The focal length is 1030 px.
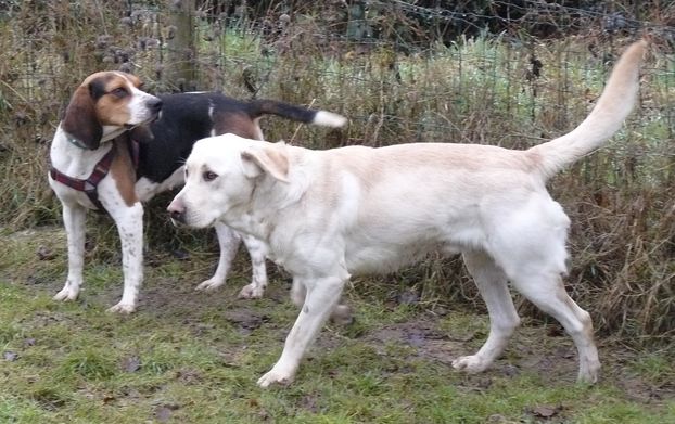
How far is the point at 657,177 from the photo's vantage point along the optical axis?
5.54 metres

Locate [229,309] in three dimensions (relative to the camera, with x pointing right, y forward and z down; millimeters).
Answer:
(-626, 5988, 566)

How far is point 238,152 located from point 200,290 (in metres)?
1.98

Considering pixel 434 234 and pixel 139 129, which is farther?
pixel 139 129

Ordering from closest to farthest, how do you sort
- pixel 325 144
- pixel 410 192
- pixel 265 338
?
pixel 410 192 → pixel 265 338 → pixel 325 144

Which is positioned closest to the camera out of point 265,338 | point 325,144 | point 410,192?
point 410,192

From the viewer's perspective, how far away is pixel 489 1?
7.32 meters

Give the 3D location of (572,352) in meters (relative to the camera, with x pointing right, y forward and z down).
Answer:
(1.22, 5.35, 0.73)

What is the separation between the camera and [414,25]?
6.92 meters

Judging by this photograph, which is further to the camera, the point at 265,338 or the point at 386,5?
the point at 386,5

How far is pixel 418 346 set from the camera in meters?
5.44

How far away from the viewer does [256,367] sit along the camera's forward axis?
4945 mm

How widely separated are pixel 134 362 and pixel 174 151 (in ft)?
5.41

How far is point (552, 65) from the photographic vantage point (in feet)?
20.2

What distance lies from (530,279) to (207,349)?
5.51 ft

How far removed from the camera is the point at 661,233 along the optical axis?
5316 mm

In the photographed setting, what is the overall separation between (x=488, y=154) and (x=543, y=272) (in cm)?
59

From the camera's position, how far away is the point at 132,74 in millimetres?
6945

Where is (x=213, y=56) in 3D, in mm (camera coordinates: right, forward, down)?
(-864, 7180, -1079)

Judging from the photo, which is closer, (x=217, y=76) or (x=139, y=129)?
(x=139, y=129)

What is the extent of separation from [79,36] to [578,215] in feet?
12.3

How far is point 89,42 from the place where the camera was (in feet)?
23.8

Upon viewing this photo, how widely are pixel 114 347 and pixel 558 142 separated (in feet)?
7.84
